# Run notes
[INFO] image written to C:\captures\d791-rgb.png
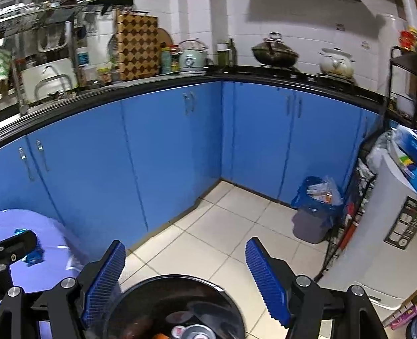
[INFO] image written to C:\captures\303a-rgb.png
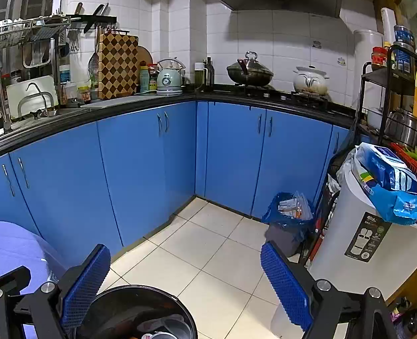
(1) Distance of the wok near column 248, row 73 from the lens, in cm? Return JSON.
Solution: {"estimate_cm": 117.1}
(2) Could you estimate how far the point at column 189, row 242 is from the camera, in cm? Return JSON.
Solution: {"estimate_cm": 114.9}
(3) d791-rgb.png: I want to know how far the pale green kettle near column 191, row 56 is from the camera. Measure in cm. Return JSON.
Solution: {"estimate_cm": 126.9}
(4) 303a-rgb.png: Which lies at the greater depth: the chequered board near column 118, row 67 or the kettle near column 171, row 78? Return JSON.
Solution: {"estimate": "kettle"}
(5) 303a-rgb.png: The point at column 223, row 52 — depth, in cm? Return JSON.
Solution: {"estimate_cm": 155.0}
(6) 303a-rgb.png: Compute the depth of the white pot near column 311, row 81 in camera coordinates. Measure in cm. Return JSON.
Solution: {"estimate_cm": 104.0}
